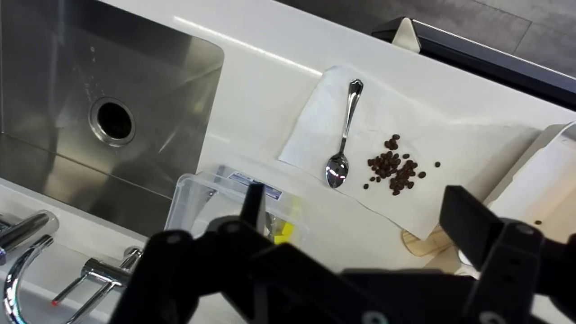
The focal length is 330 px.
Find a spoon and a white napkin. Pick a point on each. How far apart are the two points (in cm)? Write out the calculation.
Spoon: at (336, 165), depth ≈ 52.6 cm
White napkin: at (477, 150), depth ≈ 48.4 cm
Difference across the image ≈ 20.1 cm
Depth difference = 52.6 − 48.4 = 4.2 cm
Total distance = √(difference across the image² + depth difference²) = √(20.1² + 4.2²) = 20.5 cm
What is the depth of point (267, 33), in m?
0.480
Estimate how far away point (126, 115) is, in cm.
76.5
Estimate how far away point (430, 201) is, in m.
0.526
